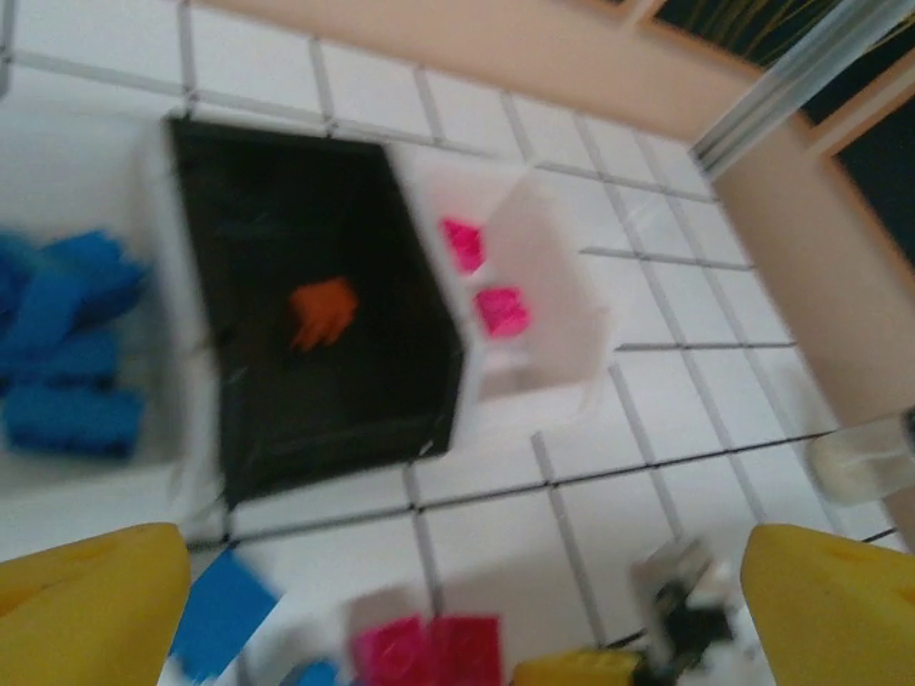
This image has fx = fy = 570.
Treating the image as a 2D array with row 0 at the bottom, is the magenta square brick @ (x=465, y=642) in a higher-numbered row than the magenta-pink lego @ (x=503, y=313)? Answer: no
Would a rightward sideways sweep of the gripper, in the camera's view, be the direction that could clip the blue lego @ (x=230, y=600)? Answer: no
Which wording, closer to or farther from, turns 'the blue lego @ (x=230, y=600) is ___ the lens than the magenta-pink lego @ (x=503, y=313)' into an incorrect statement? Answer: farther from
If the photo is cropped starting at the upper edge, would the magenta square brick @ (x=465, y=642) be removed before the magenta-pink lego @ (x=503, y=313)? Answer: no
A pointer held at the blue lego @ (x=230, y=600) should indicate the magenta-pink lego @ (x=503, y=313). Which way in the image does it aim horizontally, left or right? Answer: right
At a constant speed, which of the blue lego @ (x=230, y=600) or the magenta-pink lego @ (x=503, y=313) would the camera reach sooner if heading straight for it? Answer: the blue lego
